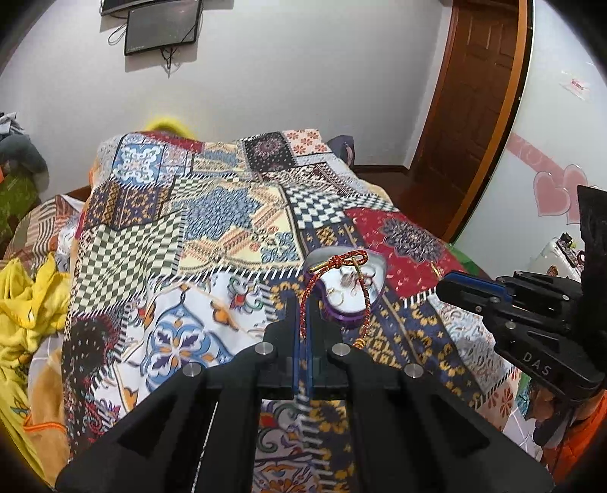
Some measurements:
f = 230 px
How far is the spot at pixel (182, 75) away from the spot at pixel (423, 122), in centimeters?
195.6 centimeters
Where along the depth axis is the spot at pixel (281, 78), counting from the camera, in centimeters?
113.8 centimeters
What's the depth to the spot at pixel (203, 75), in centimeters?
94.0 centimeters
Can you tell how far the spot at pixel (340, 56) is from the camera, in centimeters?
114.4 centimeters
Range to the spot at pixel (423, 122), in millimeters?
1724 millimeters
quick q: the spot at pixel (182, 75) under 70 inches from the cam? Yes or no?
yes
